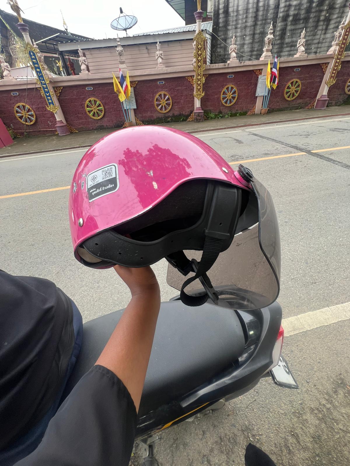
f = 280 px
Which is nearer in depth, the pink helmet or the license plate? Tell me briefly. The pink helmet, it seems.
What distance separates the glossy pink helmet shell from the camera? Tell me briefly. That's 43.2 centimetres.
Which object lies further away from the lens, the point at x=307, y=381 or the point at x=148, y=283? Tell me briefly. The point at x=307, y=381, by depth.
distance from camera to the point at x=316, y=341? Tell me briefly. 85.1 centimetres from the camera.
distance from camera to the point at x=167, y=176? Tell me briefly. It's 42.8 centimetres away.
